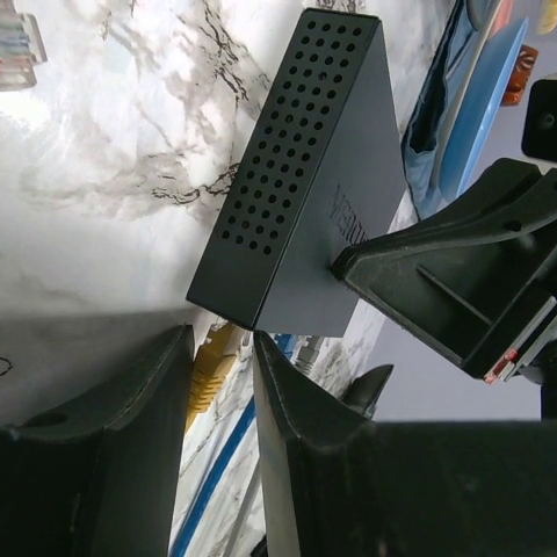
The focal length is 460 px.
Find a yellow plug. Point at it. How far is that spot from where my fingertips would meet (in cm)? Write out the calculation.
Where the fingertips would meet: at (215, 341), depth ≈ 14.9 cm
Yellow plug: at (215, 359), depth ≈ 14.5 cm
Forward = object depth - fingertip depth = 14.5 - 14.9 = -0.4 cm
Right of the fingertips ≈ 0.0 cm
Down from the fingertips ≈ 0.5 cm
Distance = √(forward² + right² + down²) = √((-0.4)² + 0.0² + 0.5²) = 0.6 cm
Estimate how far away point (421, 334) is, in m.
0.204
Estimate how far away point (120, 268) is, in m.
0.111
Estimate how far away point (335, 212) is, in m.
0.167
